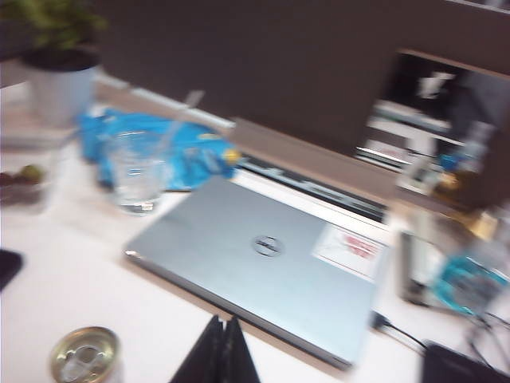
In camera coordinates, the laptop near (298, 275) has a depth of 19.1 in.
